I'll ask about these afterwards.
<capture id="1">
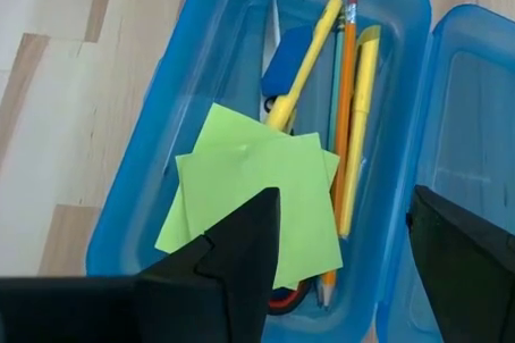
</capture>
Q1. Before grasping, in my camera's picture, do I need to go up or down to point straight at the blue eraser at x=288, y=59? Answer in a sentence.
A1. To be aimed dead at the blue eraser at x=288, y=59, I should move in my camera view up.

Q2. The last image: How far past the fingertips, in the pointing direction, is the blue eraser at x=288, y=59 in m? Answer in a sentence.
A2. The approach depth from the fingertips to the blue eraser at x=288, y=59 is about 0.14m.

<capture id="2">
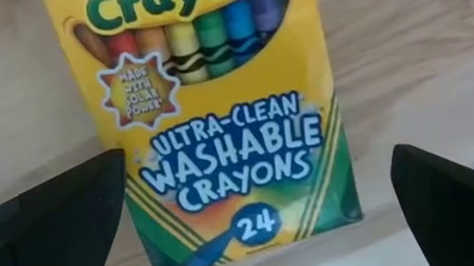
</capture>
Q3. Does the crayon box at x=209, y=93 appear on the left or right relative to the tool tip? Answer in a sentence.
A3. To bring the tool in line with the crayon box at x=209, y=93, nudge it left.

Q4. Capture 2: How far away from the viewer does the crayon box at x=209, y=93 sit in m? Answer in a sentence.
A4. The distance between the lens and the crayon box at x=209, y=93 is 0.11m.

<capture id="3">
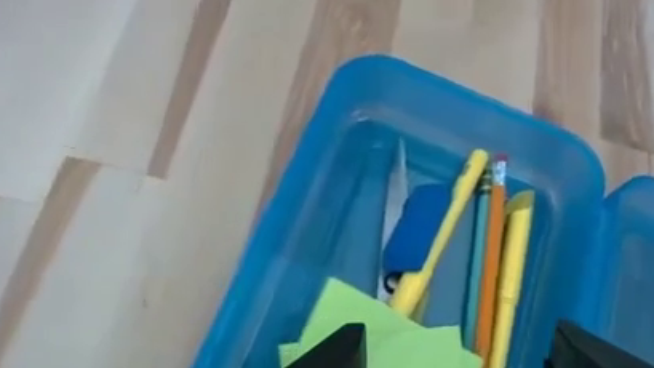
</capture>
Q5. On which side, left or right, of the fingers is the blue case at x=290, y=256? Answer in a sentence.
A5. To center on the blue case at x=290, y=256, the arm must translate left.

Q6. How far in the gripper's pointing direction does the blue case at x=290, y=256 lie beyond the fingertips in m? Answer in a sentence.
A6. Counting only the direction the gripper points, the blue case at x=290, y=256 is ahead of the jaw tips by 0.13m.

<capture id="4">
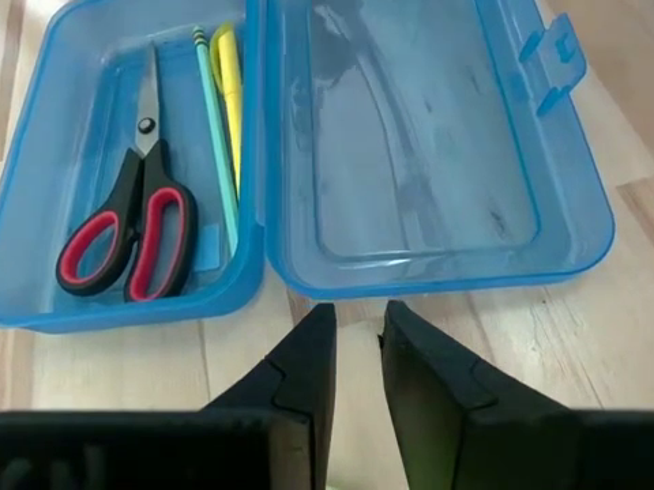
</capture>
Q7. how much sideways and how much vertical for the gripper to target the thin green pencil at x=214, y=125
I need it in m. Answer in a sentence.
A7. Lining up the fingers on the thin green pencil at x=214, y=125 means moving them 0.07m to the left and 0.03m up.

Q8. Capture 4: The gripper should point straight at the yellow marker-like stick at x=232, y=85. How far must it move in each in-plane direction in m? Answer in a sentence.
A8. The end effector points straight at the yellow marker-like stick at x=232, y=85 after shifting 0.06m to the left and 0.05m up.

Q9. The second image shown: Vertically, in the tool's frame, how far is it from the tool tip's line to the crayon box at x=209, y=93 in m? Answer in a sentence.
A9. The vertical component of the crayon box at x=209, y=93's offset from the gripper axis, in the wrist image, is 0.02m up.

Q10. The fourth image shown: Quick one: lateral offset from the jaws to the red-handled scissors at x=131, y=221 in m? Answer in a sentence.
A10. Measured sideways from the fingers, the position of the red-handled scissors at x=131, y=221 is 0.10m to the left.

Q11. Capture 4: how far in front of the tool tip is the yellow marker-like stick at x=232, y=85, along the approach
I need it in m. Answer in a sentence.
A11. In the gripper's forward direction, the gap from the tips to the yellow marker-like stick at x=232, y=85 measures 0.18m.

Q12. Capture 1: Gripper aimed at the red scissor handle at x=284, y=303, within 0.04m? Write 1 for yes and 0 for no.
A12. 0

